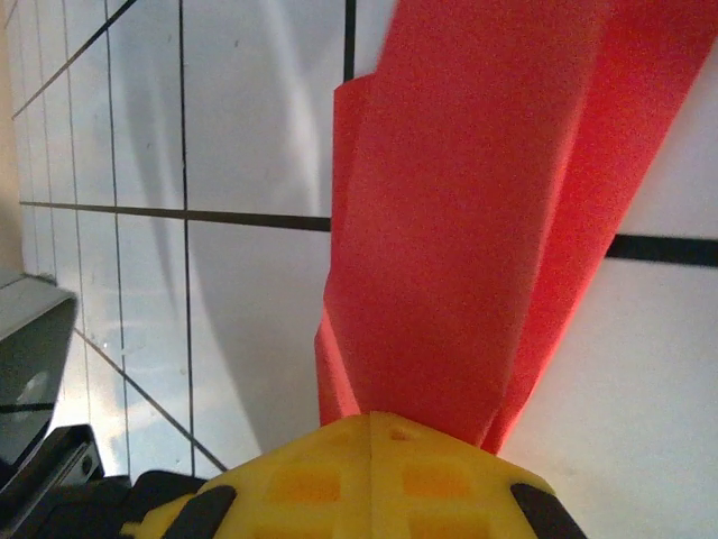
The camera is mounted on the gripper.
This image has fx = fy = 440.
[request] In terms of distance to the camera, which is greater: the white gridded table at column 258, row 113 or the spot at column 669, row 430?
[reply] It would be the white gridded table at column 258, row 113.
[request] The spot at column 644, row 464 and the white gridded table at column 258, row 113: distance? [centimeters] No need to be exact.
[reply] My estimate is 13 centimetres.
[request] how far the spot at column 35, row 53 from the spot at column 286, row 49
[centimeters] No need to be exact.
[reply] The distance is about 40 centimetres.
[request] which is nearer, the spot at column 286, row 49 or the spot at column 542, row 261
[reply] The spot at column 542, row 261, by the look of it.
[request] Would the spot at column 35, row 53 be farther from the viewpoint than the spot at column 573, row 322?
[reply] yes
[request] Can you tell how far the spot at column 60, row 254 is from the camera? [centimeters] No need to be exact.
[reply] Around 38 centimetres.
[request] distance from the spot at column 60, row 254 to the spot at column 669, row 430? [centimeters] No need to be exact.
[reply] Close to 45 centimetres.
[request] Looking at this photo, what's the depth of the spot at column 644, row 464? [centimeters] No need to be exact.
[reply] It's roughly 7 centimetres from the lens.
